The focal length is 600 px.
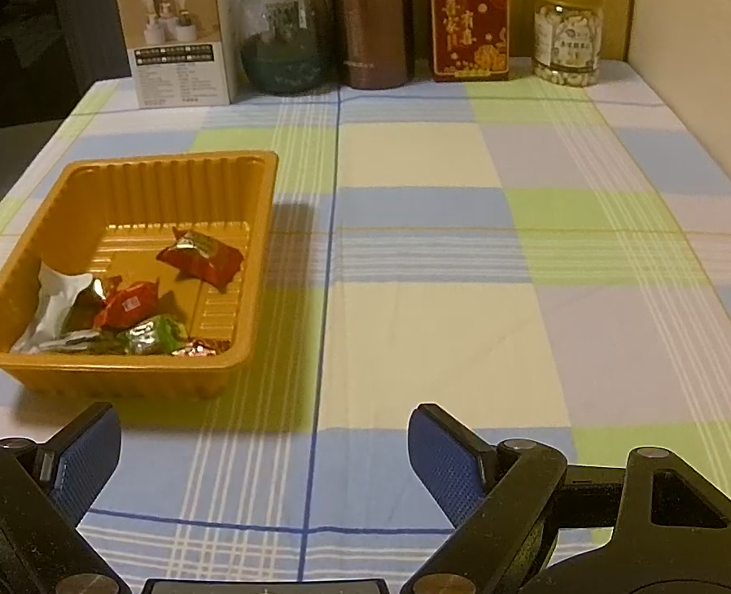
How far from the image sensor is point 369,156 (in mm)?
666

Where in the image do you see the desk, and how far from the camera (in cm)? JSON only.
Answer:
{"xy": [551, 274], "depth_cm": 50.8}

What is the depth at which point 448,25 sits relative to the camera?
74.2 cm

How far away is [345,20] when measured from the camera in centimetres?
74.5

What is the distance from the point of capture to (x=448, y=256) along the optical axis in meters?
0.532

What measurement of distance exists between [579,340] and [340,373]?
185mm

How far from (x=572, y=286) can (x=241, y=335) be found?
0.926 ft

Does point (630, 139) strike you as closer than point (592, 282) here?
No

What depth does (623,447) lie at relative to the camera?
37.6 centimetres

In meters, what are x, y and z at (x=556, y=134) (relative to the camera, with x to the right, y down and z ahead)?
(0.234, -0.190, 0.692)

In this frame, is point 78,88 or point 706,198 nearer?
point 706,198

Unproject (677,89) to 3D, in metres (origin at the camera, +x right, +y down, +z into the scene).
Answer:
(0.440, -0.272, 0.727)

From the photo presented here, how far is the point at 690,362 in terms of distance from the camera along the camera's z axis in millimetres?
427

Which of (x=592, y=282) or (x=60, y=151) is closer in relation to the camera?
(x=592, y=282)

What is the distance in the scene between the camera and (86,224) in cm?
54.3

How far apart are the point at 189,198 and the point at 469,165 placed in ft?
0.978

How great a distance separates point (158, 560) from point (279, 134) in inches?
20.67

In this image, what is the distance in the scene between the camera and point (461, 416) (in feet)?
1.331
